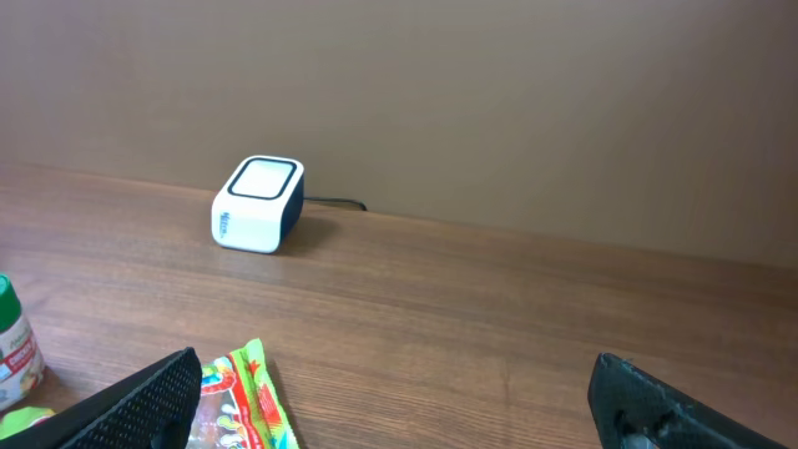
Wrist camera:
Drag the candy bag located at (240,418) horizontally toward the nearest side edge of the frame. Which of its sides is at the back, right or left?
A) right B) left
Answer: A) right
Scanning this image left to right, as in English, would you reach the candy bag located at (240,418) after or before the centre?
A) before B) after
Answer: A) before
